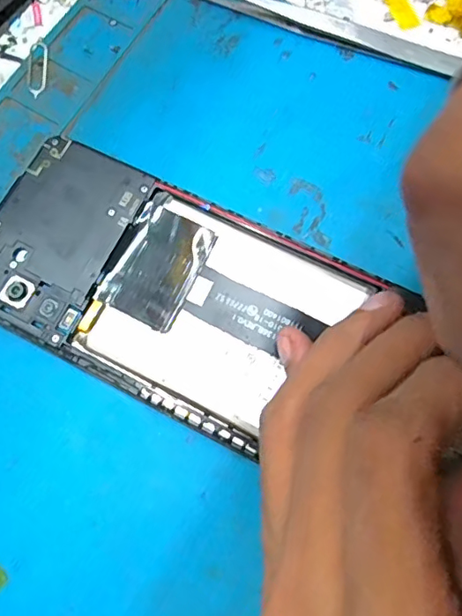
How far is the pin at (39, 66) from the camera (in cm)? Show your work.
Endpoints: (40, 41), (36, 97)
Actual size ≈ 2.4 cm
Size in pixels = sqrt((40 - 36)^2 + (97 - 41)^2) = 56 px
Focal length ≈ 520 px
Distance = focal length * actual size / size in pixels = 520 * 2.4 / 56 = 22.3 cm
